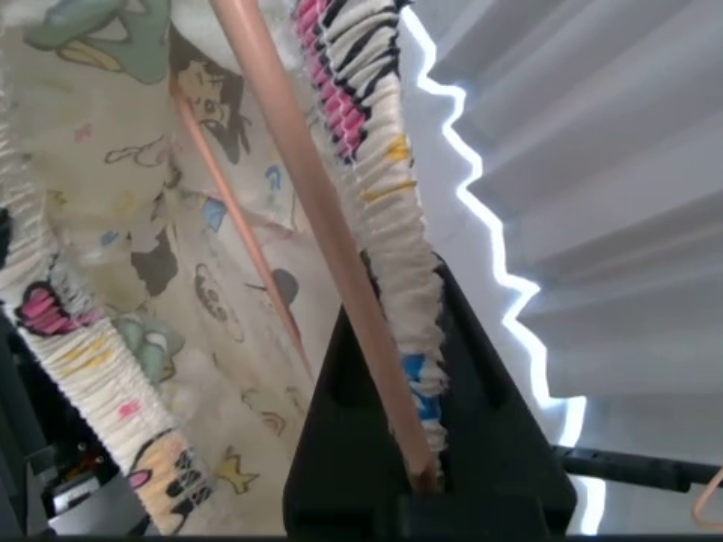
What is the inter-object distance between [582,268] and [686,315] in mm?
261

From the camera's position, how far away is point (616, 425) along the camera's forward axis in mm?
1165

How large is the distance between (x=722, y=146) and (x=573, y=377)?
2.060 feet

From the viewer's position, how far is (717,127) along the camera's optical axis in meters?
0.858

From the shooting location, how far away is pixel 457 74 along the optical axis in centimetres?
136.5

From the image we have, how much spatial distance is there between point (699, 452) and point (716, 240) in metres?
0.434

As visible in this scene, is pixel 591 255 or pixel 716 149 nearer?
pixel 716 149

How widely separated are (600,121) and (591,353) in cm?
54.3

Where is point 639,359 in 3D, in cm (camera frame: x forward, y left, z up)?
(108.2, -61.5, -19.5)

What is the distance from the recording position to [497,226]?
138.7 centimetres

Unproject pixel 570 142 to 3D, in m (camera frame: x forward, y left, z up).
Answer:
(1.121, -0.478, 0.296)

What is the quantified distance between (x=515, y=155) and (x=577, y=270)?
1.079ft

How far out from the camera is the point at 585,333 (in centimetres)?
120.2

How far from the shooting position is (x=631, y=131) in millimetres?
995

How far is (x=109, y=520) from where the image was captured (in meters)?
0.727

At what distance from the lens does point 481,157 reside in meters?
1.363

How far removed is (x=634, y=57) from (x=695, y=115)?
0.165m

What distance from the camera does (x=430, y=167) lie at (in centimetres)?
136.8

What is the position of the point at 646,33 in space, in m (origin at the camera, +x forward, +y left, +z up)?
(0.917, -0.538, 0.447)
